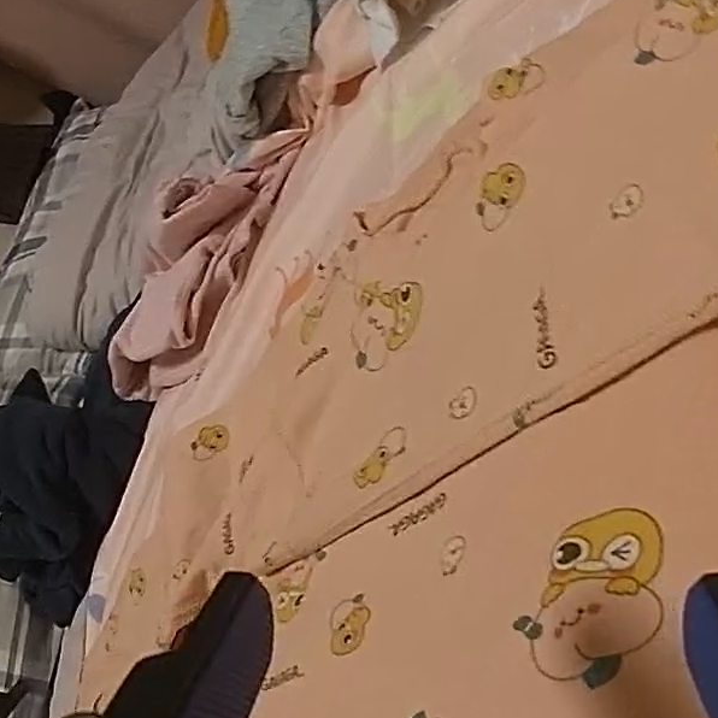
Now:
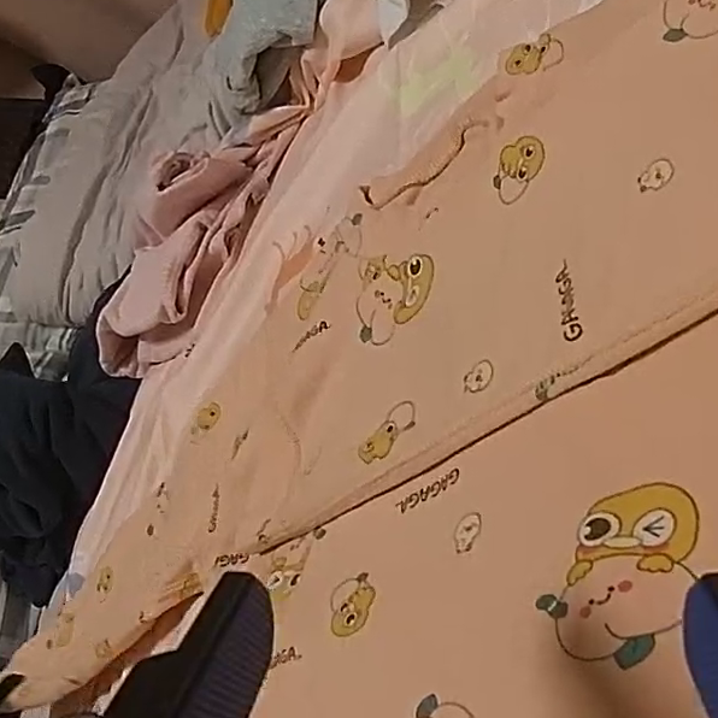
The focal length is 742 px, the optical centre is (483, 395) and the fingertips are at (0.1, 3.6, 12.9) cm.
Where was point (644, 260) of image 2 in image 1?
[614, 288]
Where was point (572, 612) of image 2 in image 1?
[546, 633]
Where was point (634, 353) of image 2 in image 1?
[603, 380]
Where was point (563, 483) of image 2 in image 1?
[538, 508]
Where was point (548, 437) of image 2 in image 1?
[525, 463]
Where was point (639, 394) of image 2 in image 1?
[608, 421]
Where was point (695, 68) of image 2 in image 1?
[664, 91]
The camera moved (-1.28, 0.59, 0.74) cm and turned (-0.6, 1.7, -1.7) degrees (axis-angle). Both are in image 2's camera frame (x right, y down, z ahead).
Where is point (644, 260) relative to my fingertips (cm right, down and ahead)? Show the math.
Match in image 1: (614, 288)
Lens distortion: small
Corrected for the turn = (614, 288) rotated by (0.6, -1.7, 1.7) degrees = (595, 284)
Shift in x = 595 − 644 = -49 px
Pixels from centre = 595 − 483 = 112 px
Depth = (focal length × move right − pixels from centre × move ahead) / shift = (742 × (-1.28) − 112 × 0.74) / (-49) = (-949.76 − 82.88) / (-49) = -1032.64 / (-49) = 21.1 cm
Right of the camera ≈ 4.7 cm
Down from the camera ≈ -3.9 cm
Offset = (right, down, depth) − fingertips = (4.7, -3.9, 21.1) − (0.1, 3.6, 12.9) = (4.6, -7.5, 8.2) cm
Would closing now pinch that exact spot? no
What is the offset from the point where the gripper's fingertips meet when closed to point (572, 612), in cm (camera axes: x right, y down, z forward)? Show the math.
Match in image 1: (546, 633)
Lens distortion: small
Corrected for the turn = (546, 633) rotated by (0.6, -1.7, 1.7) degrees = (517, 625)
Shift in x = 517 − 572 = -55 px
Pixels from centre = 517 − 483 = 34 px
Depth = (focal length × move right − pixels from centre × move ahead) / shift = (742 × (-1.28) − 34 × 0.74) / (-55) = (-949.76 − 25.16) / (-55) = -974.92 / (-55) = 17.7 cm
Right of the camera ≈ 2.2 cm
Down from the camera ≈ 5.4 cm
Offset = (right, down, depth) − fingertips = (2.2, 5.4, 17.7) − (0.1, 3.6, 12.9) = (2.1, 1.8, 4.8) cm
Would closing now pinch that exact spot? no
